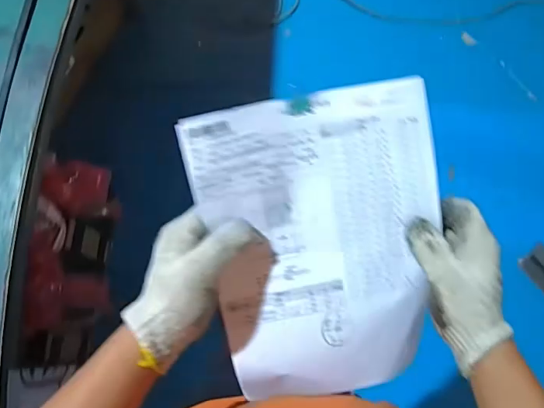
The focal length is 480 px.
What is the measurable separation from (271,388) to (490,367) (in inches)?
8.56

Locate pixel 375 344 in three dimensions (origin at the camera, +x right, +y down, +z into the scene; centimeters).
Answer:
(10.0, 13.3, 43.5)

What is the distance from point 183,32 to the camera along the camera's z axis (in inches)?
60.75

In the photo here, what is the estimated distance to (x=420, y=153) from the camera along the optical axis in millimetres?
401

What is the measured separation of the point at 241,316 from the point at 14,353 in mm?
679

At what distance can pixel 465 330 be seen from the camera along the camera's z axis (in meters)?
0.378

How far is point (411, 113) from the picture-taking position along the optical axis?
1.290 feet

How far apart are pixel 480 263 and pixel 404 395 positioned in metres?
1.041

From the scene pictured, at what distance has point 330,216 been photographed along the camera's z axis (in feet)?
1.375

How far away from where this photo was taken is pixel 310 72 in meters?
1.507

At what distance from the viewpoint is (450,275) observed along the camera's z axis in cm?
38.3

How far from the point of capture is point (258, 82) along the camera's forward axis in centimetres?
153.4

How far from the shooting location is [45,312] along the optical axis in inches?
38.20

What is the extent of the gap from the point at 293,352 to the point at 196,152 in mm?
205

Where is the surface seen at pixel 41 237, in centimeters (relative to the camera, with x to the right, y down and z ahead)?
(-49.7, 7.2, 94.6)

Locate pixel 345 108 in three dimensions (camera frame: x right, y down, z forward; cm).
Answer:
(6.3, -8.2, 40.0)
